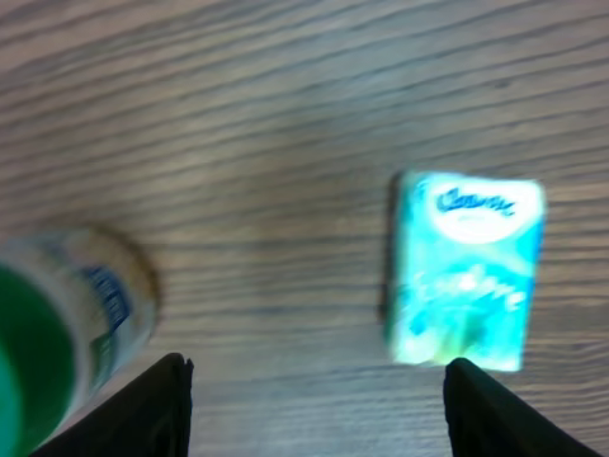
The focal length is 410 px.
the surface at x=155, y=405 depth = 0.079 m
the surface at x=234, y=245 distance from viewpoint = 0.183 m
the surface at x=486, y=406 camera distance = 0.072 m
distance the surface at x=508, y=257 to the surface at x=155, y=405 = 0.126 m
